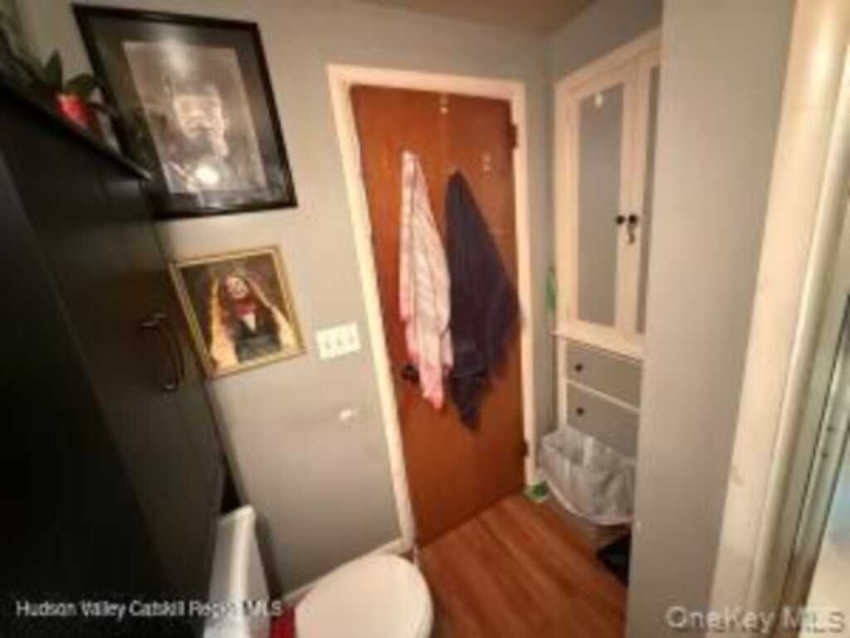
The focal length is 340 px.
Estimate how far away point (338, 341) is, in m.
1.33
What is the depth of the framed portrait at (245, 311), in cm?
116.4
